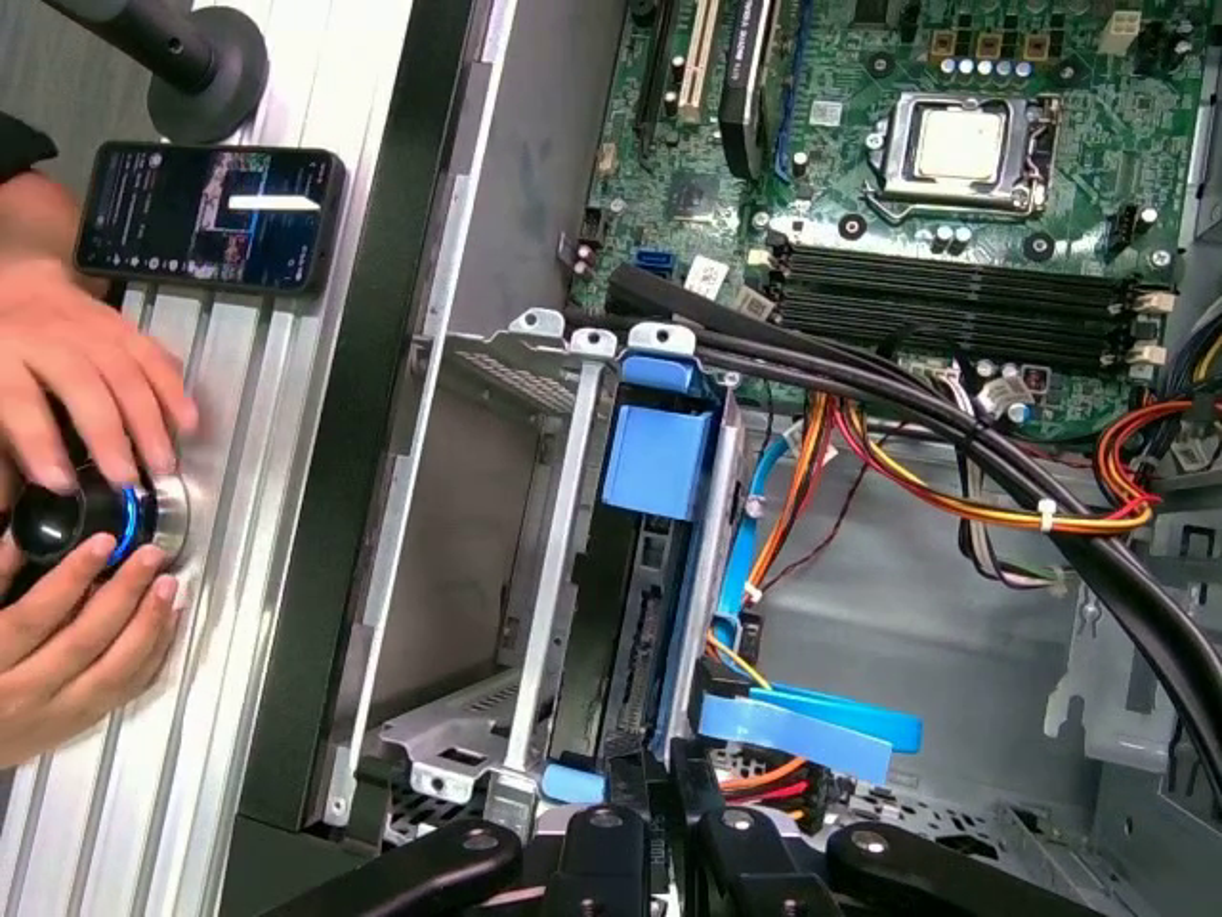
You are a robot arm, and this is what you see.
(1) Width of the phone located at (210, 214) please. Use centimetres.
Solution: 7.8
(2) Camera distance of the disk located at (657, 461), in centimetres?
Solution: 19.0
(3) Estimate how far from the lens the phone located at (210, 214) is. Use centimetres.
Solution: 41.0
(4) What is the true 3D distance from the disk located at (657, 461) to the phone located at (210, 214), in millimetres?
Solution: 347
